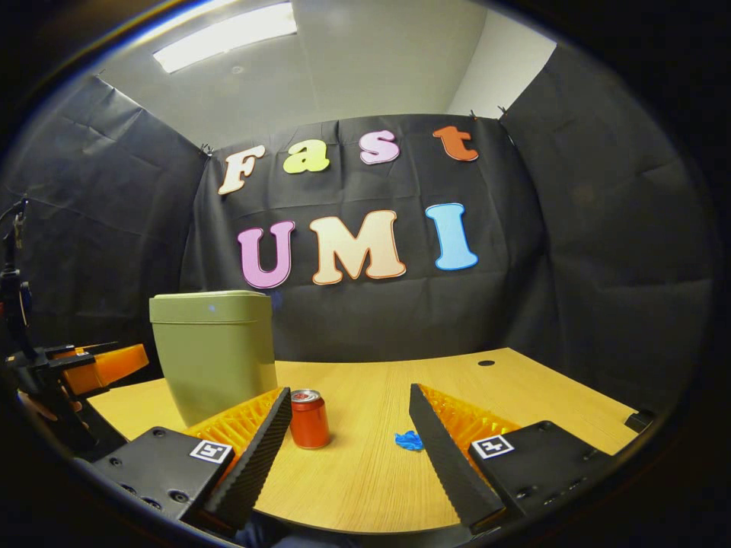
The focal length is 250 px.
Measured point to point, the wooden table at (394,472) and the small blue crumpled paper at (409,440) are 7.8 cm apart.
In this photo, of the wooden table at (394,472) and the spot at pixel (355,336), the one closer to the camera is the wooden table at (394,472).
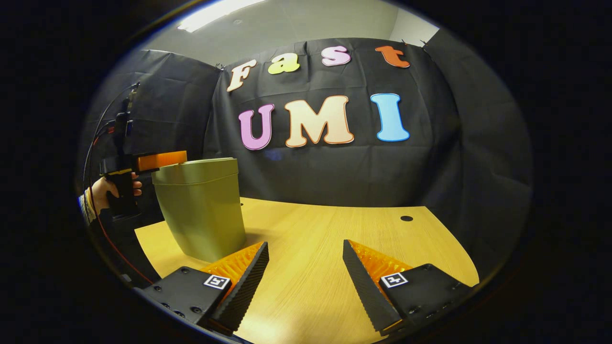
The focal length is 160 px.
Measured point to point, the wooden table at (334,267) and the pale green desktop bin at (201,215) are 32.1 cm apart.
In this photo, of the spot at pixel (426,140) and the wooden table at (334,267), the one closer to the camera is the wooden table at (334,267).
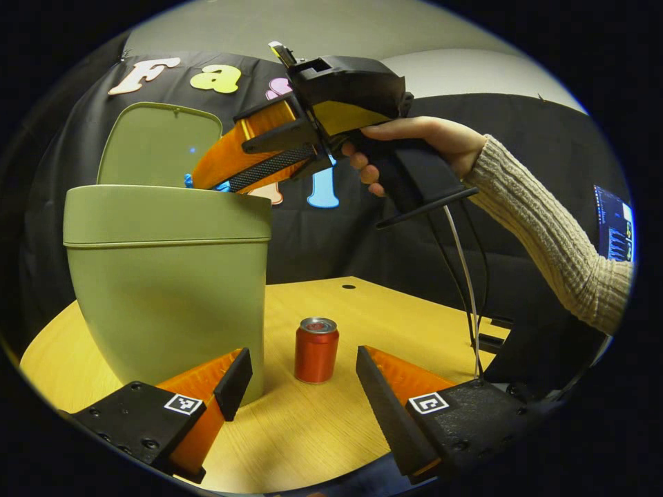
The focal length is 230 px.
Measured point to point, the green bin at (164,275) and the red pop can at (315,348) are 21.4 cm apart.
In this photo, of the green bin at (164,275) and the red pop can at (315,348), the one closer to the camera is the green bin.
